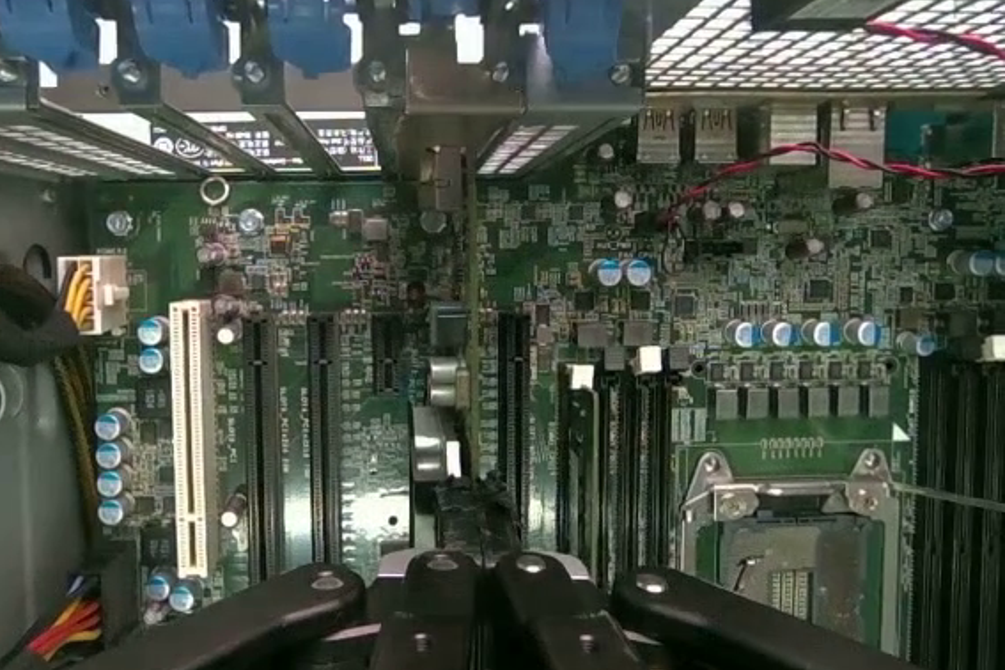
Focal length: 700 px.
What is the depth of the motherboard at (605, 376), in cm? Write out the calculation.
Physical size: about 27.4 cm
Edges: (98, 352), (919, 391)
Size in the image = sqrt((919 - 98)^2 + (391 - 352)^2) = 822 px
Distance from the camera = focal length * physical size / size in the image = 700 * 27.4 / 822 = 23.3 cm
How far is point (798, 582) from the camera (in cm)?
23.5
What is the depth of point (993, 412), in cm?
23.2
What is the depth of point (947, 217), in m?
0.231
